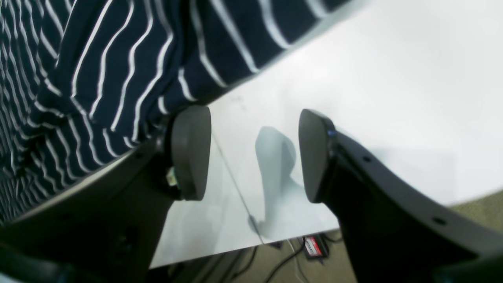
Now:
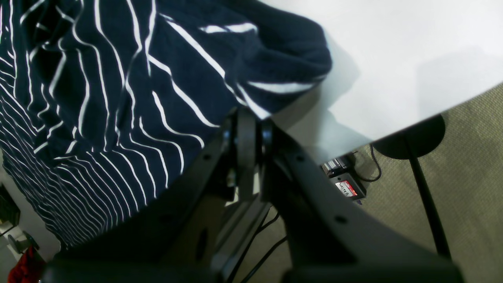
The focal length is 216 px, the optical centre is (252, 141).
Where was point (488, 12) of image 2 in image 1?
[499, 147]
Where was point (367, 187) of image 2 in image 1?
[330, 247]
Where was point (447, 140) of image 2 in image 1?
hidden
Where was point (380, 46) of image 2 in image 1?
[423, 148]
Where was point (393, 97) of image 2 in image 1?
[426, 186]
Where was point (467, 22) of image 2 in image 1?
[485, 149]
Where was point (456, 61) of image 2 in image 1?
[474, 173]
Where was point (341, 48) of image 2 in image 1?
[394, 141]
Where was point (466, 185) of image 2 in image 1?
hidden
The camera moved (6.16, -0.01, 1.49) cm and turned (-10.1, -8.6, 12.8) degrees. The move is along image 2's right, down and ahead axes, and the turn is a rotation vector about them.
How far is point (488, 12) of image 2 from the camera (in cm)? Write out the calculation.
Match in image 1: (499, 147)
Lens distortion: too large to triangulate
Depth ≈ 7.7 cm
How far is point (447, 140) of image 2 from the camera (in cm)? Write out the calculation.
Match in image 1: hidden, so can't triangulate
Depth ≈ 64.5 cm
